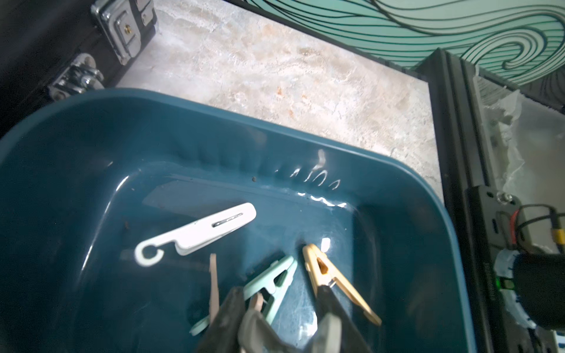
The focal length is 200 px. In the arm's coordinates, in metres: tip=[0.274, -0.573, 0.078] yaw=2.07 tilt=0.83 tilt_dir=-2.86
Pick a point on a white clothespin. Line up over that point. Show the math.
White clothespin: at (191, 237)
Where the gripper would land: (263, 280)
Error right in the picture ≈ -0.051 m
Error up in the picture ≈ 0.027 m
Picture right, in the arm's axes = (cos(yaw), sin(yaw)) = (cos(2.07), sin(2.07)) = (-0.479, 0.878)
Picture up, in the arm's axes = (-sin(yaw), cos(yaw)) = (-0.878, -0.479)
Move = error right × picture right + error up × picture up = -0.051 × (-0.479, 0.878) + 0.027 × (-0.878, -0.479) = (0.001, -0.058) m
New position = tip + move = (0.274, -0.573) + (0.001, -0.058) = (0.275, -0.631) m
Distance to move = √(0.001² + (-0.058)²) = 0.058 m
Lined up to begin with (within 0.02 m)? 0.058 ≥ 0.02, so no
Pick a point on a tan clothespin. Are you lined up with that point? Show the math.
Tan clothespin: at (324, 272)
Where the gripper would land: (263, 280)
Error right in the picture ≈ 0.048 m
Error up in the picture ≈ 0.003 m
Picture right, in the arm's axes = (cos(yaw), sin(yaw)) = (cos(2.07), sin(2.07)) = (-0.479, 0.878)
Picture up, in the arm's axes = (-sin(yaw), cos(yaw)) = (-0.878, -0.479)
Move = error right × picture right + error up × picture up = 0.048 × (-0.479, 0.878) + 0.003 × (-0.878, -0.479) = (-0.026, 0.041) m
New position = tip + move = (0.274, -0.573) + (-0.026, 0.041) = (0.248, -0.532) m
Distance to move = √((-0.026)² + 0.041²) = 0.049 m
Lined up (within 0.02 m)? 0.049 ≥ 0.02, so no
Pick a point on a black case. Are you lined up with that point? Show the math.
Black case: at (48, 30)
Where the gripper would land: (263, 280)
Error right in the picture ≈ -0.134 m
Error up in the picture ≈ 0.129 m
Picture right, in the arm's axes = (cos(yaw), sin(yaw)) = (cos(2.07), sin(2.07)) = (-0.479, 0.878)
Picture up, in the arm's axes = (-sin(yaw), cos(yaw)) = (-0.878, -0.479)
Move = error right × picture right + error up × picture up = -0.134 × (-0.479, 0.878) + 0.129 × (-0.878, -0.479) = (-0.049, -0.179) m
New position = tip + move = (0.274, -0.573) + (-0.049, -0.179) = (0.225, -0.752) m
Distance to move = √((-0.049)² + (-0.179)²) = 0.186 m
Lined up (within 0.02 m)? 0.186 ≥ 0.02, so no
